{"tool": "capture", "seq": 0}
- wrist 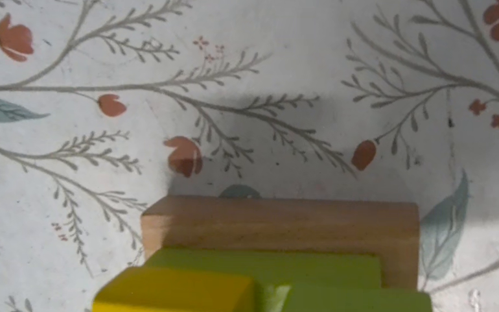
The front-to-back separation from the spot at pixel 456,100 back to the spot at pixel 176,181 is 32 mm.
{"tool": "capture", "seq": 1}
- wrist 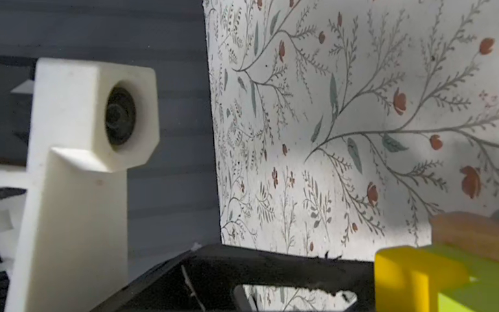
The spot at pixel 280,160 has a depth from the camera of 380 mm.
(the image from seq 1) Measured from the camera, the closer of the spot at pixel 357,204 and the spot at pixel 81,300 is the spot at pixel 81,300.
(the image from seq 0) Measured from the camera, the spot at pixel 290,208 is 123 mm away.
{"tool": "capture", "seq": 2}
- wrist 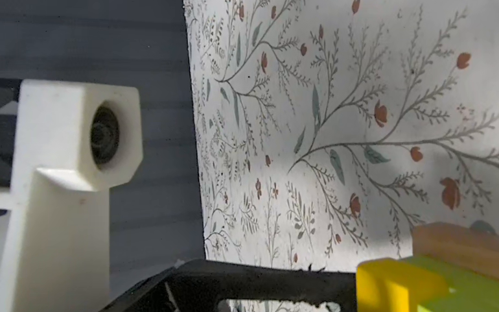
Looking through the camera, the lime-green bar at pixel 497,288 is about 109 mm away.
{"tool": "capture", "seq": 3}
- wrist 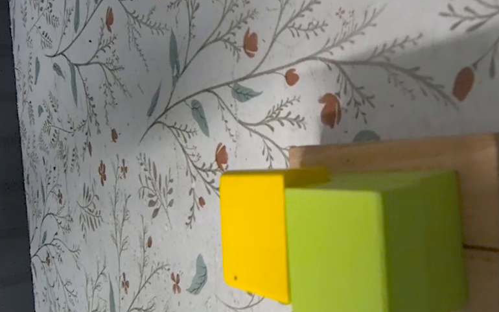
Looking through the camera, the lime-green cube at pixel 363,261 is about 82 mm away.
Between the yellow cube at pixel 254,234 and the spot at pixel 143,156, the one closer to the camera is the yellow cube at pixel 254,234.
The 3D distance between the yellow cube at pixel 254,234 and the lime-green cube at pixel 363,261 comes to 38 mm.
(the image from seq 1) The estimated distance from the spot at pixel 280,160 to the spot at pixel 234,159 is 174 mm.
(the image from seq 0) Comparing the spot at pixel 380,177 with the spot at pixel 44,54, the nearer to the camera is the spot at pixel 380,177.
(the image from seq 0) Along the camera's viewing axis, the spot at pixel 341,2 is 111 mm out.
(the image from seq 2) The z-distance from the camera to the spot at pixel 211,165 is 588 mm.
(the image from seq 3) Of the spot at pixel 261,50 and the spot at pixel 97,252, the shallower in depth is the spot at pixel 261,50.
